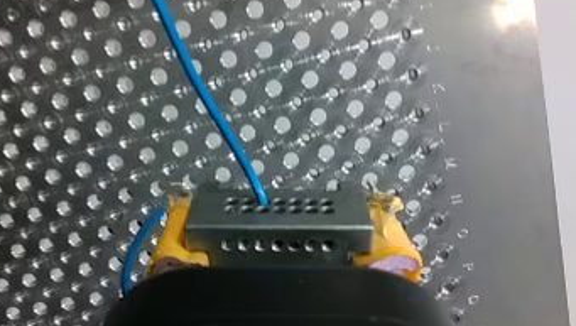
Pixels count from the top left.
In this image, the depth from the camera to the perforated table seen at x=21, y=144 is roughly twenty-nine centimetres.
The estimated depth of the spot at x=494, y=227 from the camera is twenty-eight centimetres.
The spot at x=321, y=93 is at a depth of twenty-seven centimetres.
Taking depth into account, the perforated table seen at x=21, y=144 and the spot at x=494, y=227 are twenty-seven centimetres apart.
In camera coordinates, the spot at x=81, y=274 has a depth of thirty-one centimetres.
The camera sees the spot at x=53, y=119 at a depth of twenty-nine centimetres.
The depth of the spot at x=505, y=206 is twenty-eight centimetres.
